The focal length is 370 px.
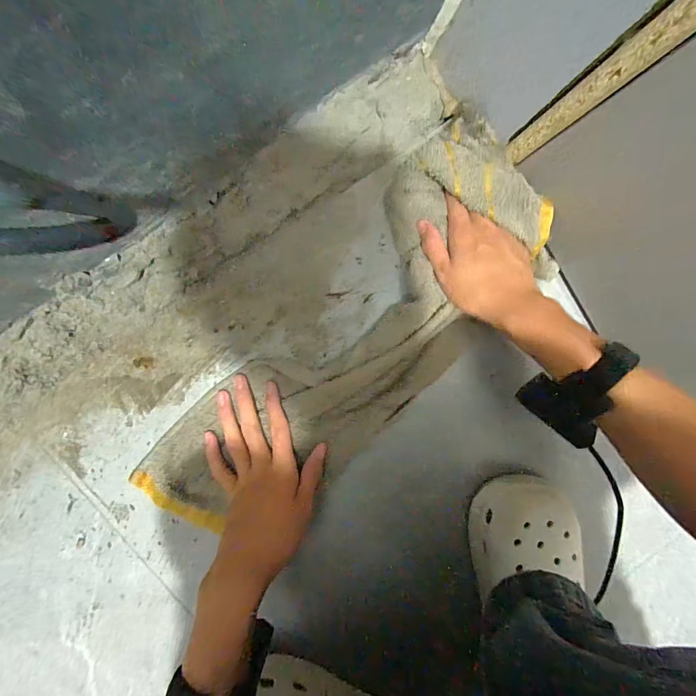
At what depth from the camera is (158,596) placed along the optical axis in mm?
373

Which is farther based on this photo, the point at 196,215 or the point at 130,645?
the point at 130,645

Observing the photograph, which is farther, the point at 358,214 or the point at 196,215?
the point at 358,214

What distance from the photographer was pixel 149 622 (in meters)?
0.374

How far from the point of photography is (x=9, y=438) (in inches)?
13.62

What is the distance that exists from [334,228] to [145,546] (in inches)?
14.48

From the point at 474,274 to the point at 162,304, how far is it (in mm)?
290

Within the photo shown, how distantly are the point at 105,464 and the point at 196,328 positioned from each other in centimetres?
15.7

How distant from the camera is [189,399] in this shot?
36.2 centimetres

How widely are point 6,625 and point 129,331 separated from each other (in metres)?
0.313

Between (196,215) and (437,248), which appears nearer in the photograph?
(196,215)

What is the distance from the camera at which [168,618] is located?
1.234 feet

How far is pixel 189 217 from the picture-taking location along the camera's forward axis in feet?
1.031

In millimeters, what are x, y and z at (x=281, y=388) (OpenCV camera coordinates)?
(-66, 40, 365)

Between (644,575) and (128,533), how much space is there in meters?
0.581

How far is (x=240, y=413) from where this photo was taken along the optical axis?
14.01 inches

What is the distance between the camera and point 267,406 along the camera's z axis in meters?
0.361

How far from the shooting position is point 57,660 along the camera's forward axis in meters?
0.364

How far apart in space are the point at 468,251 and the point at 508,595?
0.320 m

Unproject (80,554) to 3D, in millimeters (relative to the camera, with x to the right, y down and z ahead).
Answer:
(-258, 199, 356)

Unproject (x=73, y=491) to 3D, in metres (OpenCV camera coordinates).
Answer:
(-0.261, 0.137, 0.352)
